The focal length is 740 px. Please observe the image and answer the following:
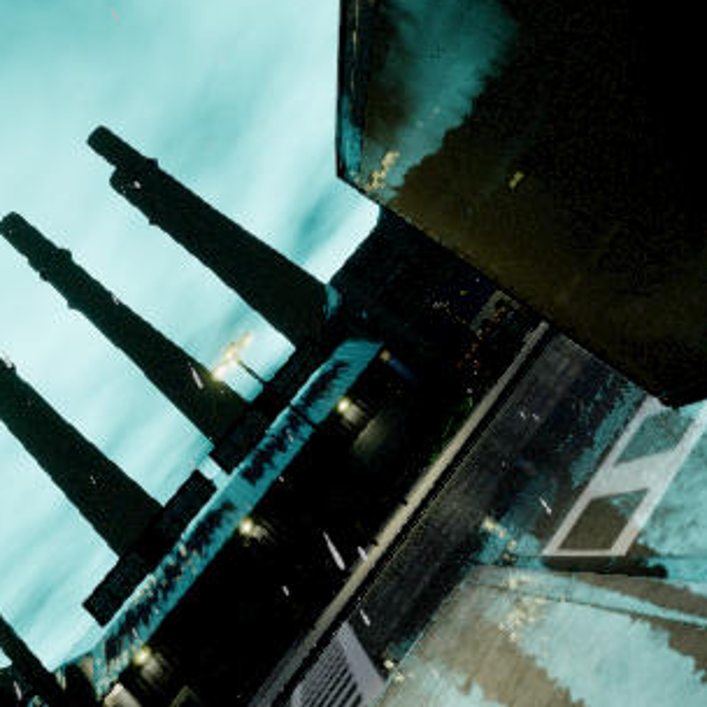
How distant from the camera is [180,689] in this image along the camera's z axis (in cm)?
4557

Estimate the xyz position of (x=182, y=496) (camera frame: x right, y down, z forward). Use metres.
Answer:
(-11.61, 9.13, 50.92)

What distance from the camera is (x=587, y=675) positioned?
268 inches

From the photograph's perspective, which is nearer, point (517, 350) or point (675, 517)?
point (675, 517)

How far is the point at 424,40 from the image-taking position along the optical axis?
12.1 feet

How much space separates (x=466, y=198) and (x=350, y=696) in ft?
48.2

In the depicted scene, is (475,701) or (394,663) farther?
(394,663)

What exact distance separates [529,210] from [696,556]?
3853mm

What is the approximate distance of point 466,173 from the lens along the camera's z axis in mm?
4590

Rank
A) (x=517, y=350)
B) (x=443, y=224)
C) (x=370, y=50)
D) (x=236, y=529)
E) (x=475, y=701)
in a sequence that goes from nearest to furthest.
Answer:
(x=370, y=50), (x=443, y=224), (x=475, y=701), (x=517, y=350), (x=236, y=529)

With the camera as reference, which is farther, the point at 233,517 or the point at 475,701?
the point at 233,517

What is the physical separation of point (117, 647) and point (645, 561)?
133 ft

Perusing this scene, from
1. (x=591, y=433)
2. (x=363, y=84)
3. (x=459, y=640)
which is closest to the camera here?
(x=363, y=84)

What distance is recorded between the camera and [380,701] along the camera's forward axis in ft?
42.1

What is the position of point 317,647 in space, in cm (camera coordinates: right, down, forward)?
(-152, 963, 2785)

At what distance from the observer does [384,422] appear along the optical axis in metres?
50.2

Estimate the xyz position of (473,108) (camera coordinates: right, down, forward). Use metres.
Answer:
(0.63, -1.32, 3.94)

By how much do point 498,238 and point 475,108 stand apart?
1294 millimetres

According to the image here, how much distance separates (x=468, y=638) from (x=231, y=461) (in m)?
42.3

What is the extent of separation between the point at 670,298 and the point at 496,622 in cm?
658

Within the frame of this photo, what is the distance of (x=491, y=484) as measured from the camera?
19.5 m

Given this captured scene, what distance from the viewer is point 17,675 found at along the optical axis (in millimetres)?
42978

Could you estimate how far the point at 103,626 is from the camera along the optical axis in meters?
48.7
